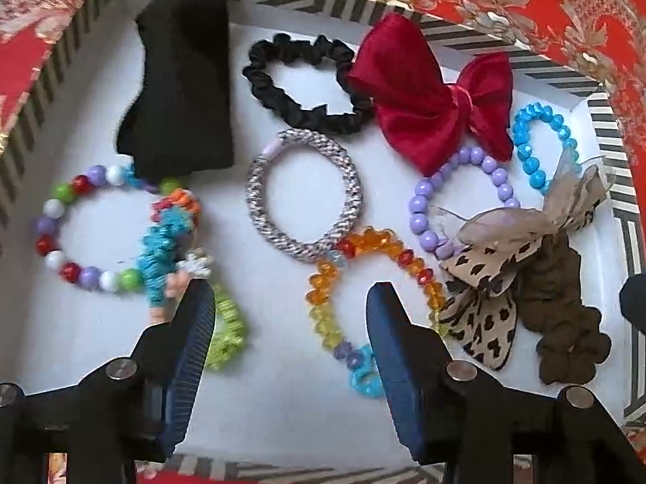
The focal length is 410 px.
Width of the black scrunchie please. roughly 0.064 metres
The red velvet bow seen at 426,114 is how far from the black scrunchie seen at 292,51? roughly 0.079 metres
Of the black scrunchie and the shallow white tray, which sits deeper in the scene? the black scrunchie
